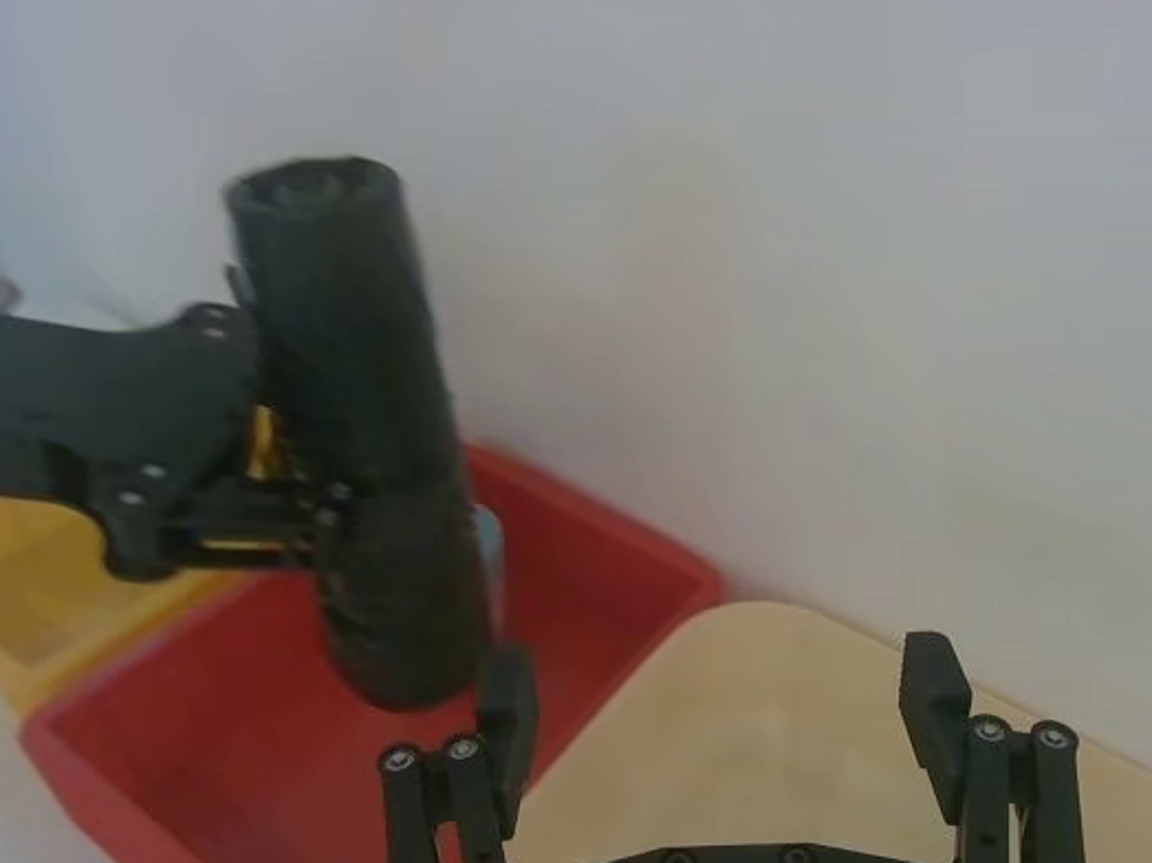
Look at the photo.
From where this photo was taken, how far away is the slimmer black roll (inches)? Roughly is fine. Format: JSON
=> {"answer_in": 7}
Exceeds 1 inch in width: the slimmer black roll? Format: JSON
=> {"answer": true}
